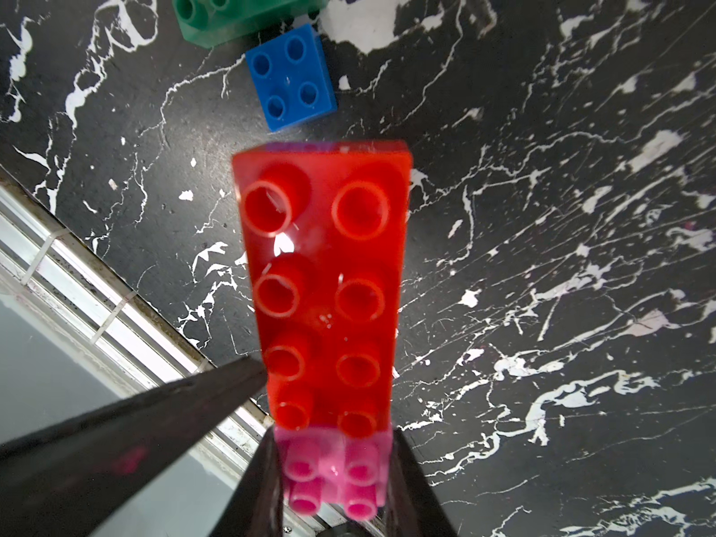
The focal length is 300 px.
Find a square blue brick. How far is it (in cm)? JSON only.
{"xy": [287, 66], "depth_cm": 13.1}
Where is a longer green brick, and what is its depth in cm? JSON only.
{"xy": [212, 21], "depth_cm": 12.8}
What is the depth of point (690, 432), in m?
0.199
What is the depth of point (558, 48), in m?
0.131
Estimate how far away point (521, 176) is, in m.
0.153
